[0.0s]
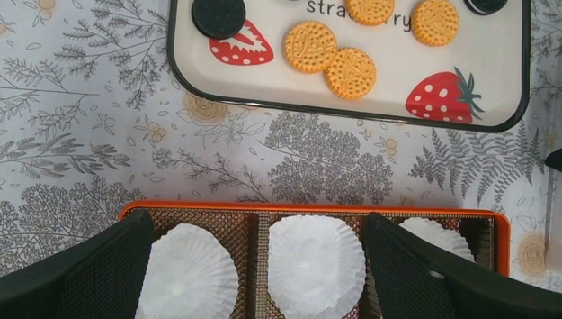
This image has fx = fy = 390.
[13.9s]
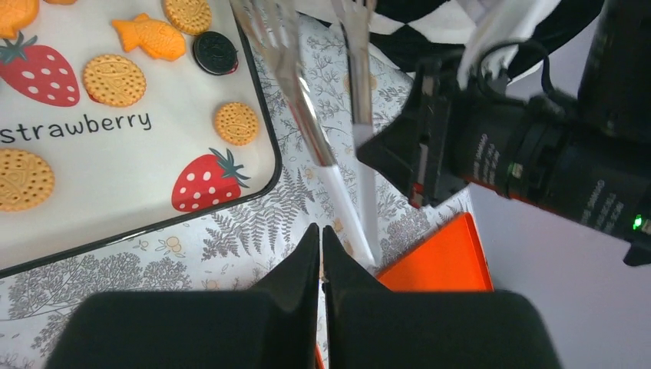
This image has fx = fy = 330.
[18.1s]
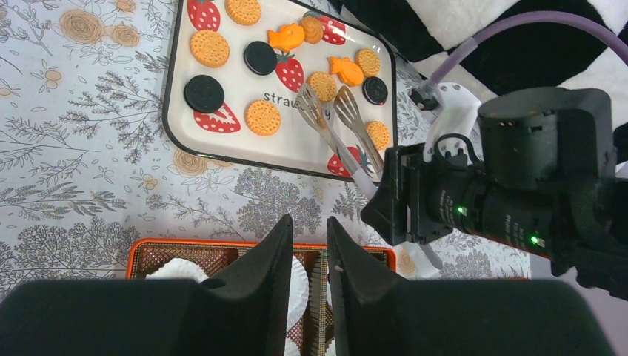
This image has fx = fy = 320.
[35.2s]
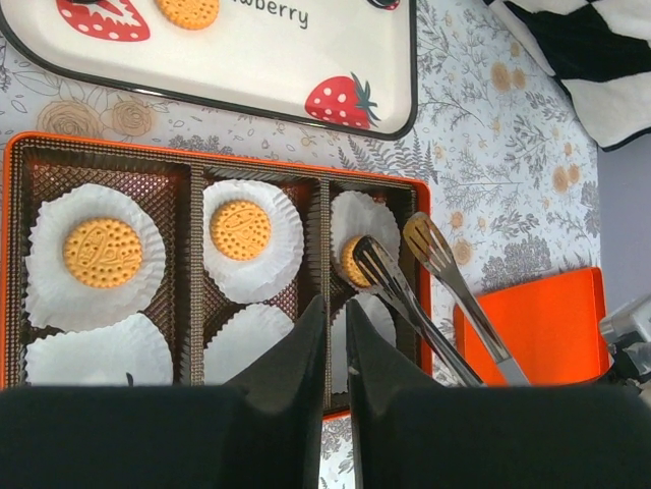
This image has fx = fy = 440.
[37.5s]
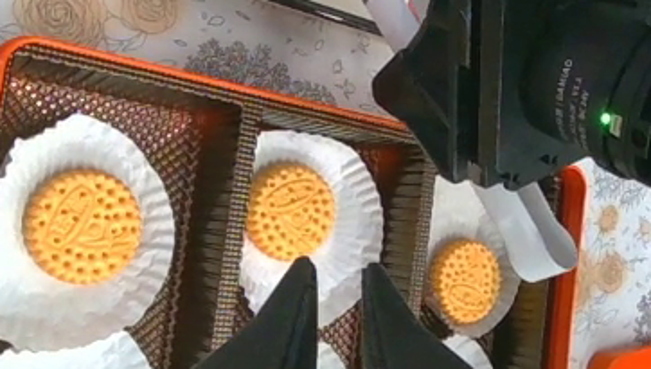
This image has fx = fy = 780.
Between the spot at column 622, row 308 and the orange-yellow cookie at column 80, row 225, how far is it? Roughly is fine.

approximately 16 inches

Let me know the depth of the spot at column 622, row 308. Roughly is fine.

approximately 22 inches

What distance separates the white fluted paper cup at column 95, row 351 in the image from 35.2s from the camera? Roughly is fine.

approximately 12 inches

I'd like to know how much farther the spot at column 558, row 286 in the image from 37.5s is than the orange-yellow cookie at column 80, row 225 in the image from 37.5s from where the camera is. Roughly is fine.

approximately 4 inches

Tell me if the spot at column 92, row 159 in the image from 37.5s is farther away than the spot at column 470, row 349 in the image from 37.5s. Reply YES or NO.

NO

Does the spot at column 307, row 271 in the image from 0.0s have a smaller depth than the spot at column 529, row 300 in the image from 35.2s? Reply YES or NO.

YES

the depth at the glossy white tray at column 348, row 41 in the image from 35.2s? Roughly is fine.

approximately 17 inches

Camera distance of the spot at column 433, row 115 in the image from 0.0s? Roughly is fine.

approximately 15 inches

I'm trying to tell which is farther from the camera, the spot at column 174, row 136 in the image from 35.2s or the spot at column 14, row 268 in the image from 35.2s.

the spot at column 174, row 136 in the image from 35.2s

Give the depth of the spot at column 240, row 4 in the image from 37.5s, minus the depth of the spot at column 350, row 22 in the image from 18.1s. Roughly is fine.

-6 inches

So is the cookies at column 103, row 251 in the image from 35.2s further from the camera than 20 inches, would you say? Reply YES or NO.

NO

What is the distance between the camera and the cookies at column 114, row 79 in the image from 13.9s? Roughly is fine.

approximately 12 inches

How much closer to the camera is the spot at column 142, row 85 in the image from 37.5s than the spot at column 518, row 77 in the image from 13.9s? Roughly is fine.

10 inches

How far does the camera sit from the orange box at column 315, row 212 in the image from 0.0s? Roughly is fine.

approximately 13 inches

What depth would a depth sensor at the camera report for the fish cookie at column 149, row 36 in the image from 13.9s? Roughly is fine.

approximately 12 inches

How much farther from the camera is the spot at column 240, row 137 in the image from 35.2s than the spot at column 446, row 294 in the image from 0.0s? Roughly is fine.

11 inches

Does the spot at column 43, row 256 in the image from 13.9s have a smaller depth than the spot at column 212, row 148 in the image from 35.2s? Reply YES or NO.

YES

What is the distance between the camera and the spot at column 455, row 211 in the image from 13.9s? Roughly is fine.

approximately 25 inches

